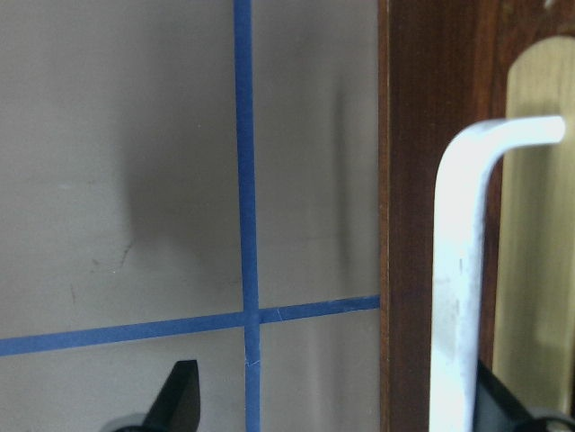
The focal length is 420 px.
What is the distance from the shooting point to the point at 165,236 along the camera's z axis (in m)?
0.243

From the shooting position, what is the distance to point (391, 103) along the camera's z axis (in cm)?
25.0

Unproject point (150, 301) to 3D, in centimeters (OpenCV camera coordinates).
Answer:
(-8.3, 5.0, 24.8)

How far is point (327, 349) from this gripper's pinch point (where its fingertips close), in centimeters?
13.4

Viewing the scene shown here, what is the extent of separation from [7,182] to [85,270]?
60mm

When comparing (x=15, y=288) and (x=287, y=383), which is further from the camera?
(x=287, y=383)

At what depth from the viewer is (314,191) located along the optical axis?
0.868ft

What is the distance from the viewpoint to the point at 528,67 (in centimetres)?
14.2

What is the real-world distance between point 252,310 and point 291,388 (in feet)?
0.215

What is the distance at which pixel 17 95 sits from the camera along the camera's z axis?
0.687 ft

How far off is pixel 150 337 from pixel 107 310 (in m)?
0.030

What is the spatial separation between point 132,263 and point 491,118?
20.0 centimetres

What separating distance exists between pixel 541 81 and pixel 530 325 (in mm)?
81

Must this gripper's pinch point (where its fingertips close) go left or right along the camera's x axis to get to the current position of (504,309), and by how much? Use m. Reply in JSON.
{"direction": "right", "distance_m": 0.064}

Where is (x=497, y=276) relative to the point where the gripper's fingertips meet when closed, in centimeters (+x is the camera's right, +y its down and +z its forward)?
(6.9, -3.4, 0.3)

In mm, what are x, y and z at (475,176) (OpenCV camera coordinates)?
(55, -12, 123)

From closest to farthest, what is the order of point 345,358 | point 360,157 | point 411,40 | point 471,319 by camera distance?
1. point 471,319
2. point 411,40
3. point 360,157
4. point 345,358

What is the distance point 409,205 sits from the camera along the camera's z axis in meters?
0.245

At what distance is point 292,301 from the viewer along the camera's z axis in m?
0.274

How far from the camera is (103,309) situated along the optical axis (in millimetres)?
241

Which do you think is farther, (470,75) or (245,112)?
(245,112)

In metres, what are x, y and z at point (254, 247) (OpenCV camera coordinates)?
(-0.022, 0.019, 0.260)

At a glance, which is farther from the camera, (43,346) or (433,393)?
(43,346)

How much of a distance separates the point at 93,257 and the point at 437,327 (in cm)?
18.8

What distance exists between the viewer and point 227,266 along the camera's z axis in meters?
0.257

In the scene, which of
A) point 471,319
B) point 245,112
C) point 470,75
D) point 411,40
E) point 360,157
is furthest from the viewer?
point 360,157

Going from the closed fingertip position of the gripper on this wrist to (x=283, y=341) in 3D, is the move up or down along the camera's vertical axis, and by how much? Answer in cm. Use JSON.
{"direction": "down", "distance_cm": 2.5}
